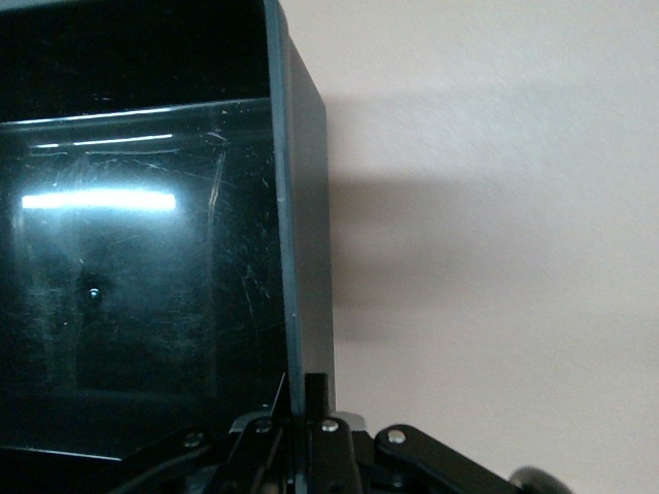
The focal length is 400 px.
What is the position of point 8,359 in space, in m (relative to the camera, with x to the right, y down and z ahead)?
(-0.221, 0.076, 0.270)

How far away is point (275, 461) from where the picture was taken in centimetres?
10.3

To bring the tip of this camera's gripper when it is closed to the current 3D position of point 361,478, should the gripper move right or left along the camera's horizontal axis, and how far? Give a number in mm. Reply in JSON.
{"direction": "right", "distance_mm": 19}

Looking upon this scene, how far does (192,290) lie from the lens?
242 mm

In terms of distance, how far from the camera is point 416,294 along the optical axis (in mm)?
269

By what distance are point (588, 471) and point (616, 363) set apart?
0.082 meters

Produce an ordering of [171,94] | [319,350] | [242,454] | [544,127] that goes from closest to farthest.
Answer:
1. [242,454]
2. [319,350]
3. [171,94]
4. [544,127]

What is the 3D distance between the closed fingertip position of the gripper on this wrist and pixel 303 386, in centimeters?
3.7

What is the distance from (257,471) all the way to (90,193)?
22.0 cm

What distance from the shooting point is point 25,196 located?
0.826ft

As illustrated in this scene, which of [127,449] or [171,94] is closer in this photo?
[171,94]

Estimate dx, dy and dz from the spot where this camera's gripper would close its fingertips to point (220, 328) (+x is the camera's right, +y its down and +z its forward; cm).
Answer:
(-5.7, -1.1, 7.9)

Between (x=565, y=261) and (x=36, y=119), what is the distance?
0.339 m

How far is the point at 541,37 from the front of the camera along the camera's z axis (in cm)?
22.4

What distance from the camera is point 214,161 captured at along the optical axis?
0.227 meters

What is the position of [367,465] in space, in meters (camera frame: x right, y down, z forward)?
(0.009, 0.058, 0.106)

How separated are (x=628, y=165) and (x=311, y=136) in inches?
7.67

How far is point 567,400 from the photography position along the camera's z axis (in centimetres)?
26.4

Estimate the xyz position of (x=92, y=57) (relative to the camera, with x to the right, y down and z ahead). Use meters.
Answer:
(-0.100, -0.080, 0.164)

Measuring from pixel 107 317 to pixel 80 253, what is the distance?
44 mm

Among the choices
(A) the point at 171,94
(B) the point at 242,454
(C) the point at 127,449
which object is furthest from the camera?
(C) the point at 127,449

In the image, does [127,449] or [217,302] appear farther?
[127,449]

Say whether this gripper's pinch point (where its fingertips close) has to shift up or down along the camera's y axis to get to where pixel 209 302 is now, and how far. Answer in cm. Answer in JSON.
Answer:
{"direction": "up", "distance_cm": 2.7}

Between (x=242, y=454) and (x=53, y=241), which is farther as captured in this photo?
(x=53, y=241)

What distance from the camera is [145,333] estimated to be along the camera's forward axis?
0.825 ft

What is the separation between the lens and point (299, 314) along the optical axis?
12.8 cm

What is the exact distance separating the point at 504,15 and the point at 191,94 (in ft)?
0.593
